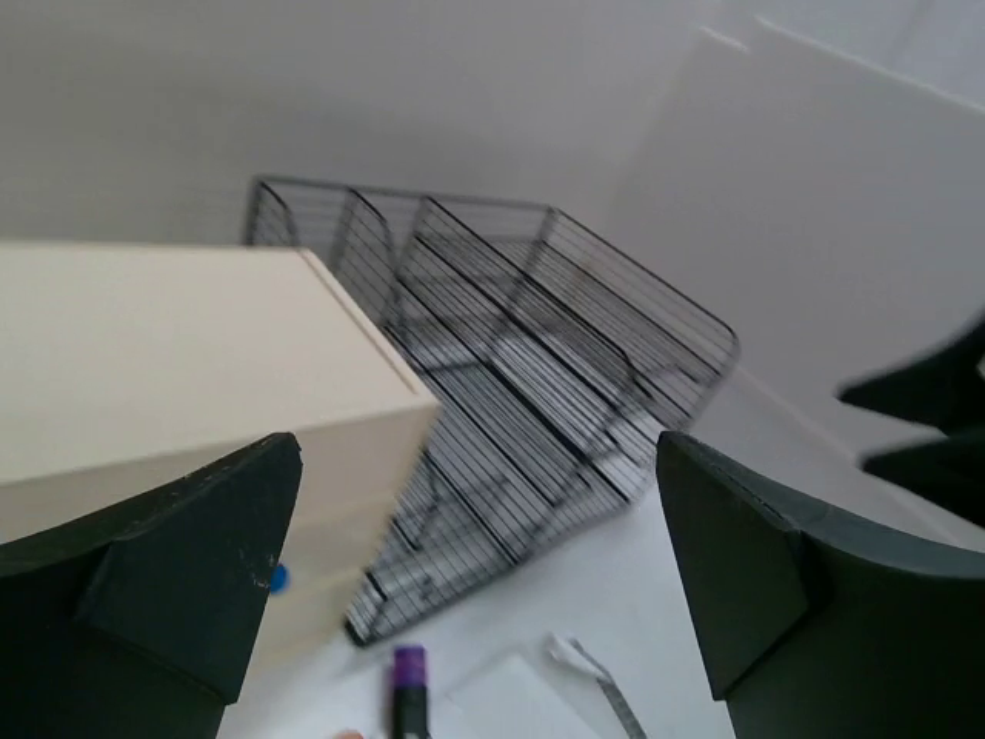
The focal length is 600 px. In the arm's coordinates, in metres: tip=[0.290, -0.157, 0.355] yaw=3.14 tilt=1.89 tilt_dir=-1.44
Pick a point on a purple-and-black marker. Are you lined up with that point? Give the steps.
Purple-and-black marker: pixel (408, 704)
Going straight down, the gripper lands: below the picture
Gap right in the picture ~ 0.071 m
Gap up in the picture ~ 0.124 m
Picture right, in the arm's axes = (cos(yaw), sin(yaw)) = (cos(3.14), sin(3.14)) = (-1.000, 0.002)
Picture up, in the arm's axes = (-sin(yaw), cos(yaw)) = (-0.002, -1.000)
Move = gap right * picture right + gap up * picture up = 0.071 * (-1.000, 0.002) + 0.124 * (-0.002, -1.000) = (-0.071, -0.124) m
New position = tip + move = (0.290, -0.157) + (-0.071, -0.124) = (0.219, -0.281) m
Distance to move = sqrt((-0.071)**2 + (-0.124)**2) = 0.143 m
Lined up (within 0.02 m)? 0.143 >= 0.02, so no
